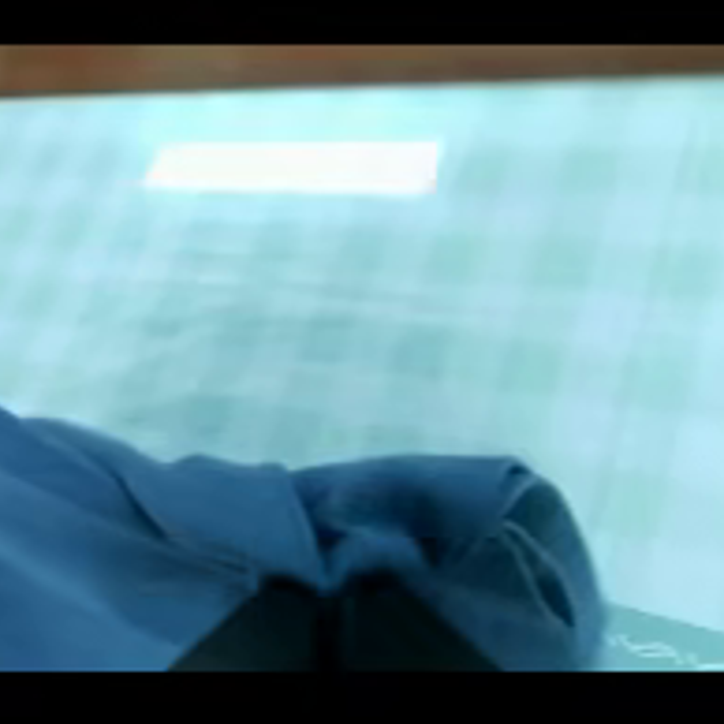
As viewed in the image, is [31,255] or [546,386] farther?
[31,255]

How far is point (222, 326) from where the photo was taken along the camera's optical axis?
2.189ft

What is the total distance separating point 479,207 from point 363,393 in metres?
0.158

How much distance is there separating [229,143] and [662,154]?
14.13 inches

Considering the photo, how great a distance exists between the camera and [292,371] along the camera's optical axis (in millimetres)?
622

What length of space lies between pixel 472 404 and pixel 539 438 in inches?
1.99

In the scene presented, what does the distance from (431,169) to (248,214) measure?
0.514ft

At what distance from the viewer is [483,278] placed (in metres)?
0.591

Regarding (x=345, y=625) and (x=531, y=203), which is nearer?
(x=345, y=625)

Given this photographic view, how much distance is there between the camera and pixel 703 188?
0.558 metres

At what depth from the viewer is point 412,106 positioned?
688 mm

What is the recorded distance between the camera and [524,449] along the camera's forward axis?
0.525m

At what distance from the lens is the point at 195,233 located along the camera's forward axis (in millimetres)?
721

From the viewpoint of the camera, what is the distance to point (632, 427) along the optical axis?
505 millimetres

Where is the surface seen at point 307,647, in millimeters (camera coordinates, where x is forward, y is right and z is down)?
(151, -10, 51)

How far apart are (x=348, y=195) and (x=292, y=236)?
54mm

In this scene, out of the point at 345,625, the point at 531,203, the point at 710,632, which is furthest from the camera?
the point at 531,203

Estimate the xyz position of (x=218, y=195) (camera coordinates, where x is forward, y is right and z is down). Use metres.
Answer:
(0.728, -0.122, -0.141)

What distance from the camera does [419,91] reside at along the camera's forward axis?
27.08 inches

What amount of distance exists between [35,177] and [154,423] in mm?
336

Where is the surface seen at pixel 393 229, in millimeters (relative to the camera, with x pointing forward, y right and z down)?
(640, 23, -98)

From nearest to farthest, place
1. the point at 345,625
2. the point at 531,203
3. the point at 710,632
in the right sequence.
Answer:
the point at 345,625, the point at 710,632, the point at 531,203
